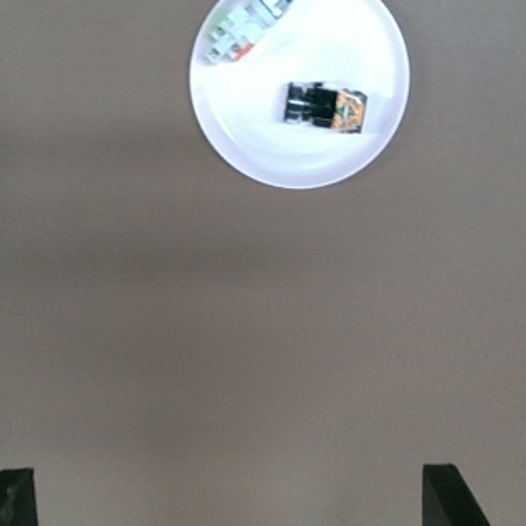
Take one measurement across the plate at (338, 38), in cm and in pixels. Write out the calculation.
Actual size ≈ 18.5 cm
Edges: (190, 76), (409, 76)
Size in the image = 409 − 190 = 219 px
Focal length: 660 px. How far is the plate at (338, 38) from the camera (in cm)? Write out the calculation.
Distance = focal length × actual size / size in the image = 660 × 18.5 / 219 = 55.8 cm
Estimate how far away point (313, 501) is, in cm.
68.5
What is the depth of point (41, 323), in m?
0.647
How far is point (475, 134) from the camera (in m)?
0.572
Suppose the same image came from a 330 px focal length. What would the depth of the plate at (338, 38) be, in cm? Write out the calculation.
Distance = focal length × actual size / size in the image = 330 × 18.5 / 219 = 27.9 cm
